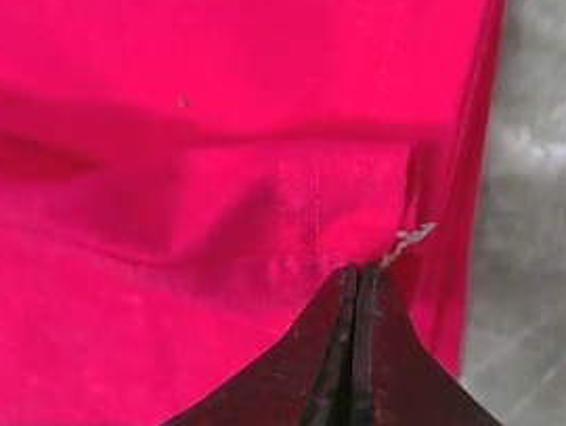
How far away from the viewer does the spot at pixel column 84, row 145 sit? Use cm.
17.7 cm
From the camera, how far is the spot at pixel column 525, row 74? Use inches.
6.1 in
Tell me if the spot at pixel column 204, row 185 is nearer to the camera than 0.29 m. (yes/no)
Yes
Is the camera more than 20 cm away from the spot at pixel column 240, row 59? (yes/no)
No
